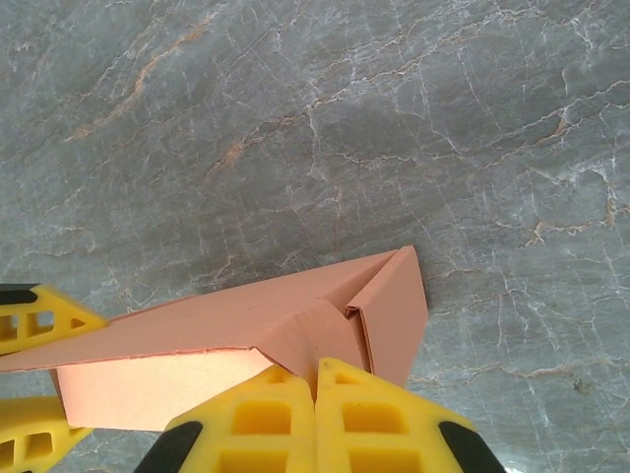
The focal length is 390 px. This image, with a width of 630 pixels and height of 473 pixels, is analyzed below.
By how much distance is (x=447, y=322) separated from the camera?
207 millimetres

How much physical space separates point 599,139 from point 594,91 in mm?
24

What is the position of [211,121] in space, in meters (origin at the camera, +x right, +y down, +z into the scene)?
(-0.078, -0.080, 0.276)

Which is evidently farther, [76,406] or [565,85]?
[565,85]

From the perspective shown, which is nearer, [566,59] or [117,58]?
[566,59]

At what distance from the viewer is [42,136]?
35.5 cm

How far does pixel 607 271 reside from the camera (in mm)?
179

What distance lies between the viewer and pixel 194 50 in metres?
0.28

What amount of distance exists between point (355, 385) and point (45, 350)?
0.15 meters

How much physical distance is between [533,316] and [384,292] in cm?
9.3

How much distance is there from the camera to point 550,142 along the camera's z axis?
190 millimetres

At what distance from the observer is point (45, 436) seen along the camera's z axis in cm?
16.7

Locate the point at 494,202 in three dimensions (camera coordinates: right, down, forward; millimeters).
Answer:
(91, -16, 199)

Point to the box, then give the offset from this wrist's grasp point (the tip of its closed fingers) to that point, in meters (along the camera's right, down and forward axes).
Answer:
(198, 340), offset (-0.034, -0.006, 0.013)

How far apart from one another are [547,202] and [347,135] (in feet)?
0.38

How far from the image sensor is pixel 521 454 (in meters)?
0.19

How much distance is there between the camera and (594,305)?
18.1 centimetres

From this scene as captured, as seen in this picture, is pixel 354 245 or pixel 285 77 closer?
pixel 354 245
